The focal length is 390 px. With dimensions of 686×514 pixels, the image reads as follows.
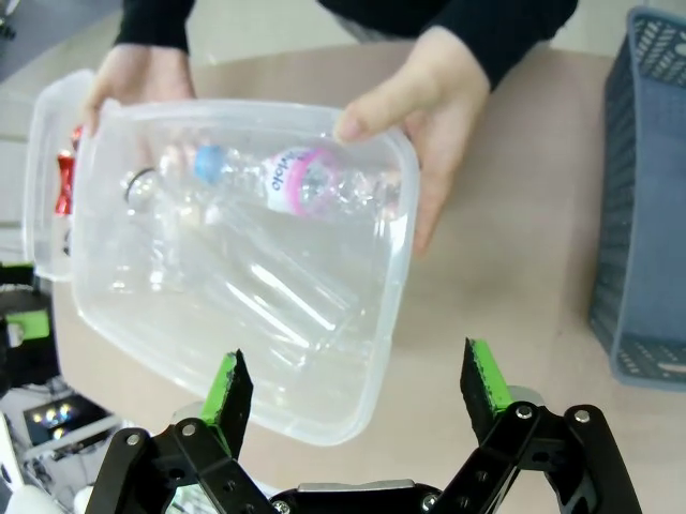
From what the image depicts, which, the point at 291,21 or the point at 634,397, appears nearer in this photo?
the point at 634,397

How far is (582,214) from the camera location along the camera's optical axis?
1.118 ft

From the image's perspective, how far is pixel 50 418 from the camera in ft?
5.917

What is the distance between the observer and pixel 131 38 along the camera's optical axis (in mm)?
290

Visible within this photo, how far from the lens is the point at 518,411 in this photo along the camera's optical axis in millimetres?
94

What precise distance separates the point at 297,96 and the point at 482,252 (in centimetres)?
28.2

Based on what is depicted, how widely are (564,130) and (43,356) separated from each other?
203.4 cm

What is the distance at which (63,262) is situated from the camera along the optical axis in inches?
24.92

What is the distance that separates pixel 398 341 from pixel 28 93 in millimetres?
3677

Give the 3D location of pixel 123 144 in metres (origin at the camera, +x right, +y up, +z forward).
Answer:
(-0.213, 0.117, 0.323)

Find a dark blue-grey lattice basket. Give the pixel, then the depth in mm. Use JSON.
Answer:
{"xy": [650, 193], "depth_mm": 309}

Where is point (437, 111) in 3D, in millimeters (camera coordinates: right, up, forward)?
(55, 89, 210)

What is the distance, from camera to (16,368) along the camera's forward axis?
4.069 feet

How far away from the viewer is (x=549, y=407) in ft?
1.190

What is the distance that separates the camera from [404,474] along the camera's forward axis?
0.425m

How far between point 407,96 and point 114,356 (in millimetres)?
654

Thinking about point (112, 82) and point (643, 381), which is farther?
point (112, 82)

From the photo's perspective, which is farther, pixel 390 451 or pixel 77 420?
pixel 77 420
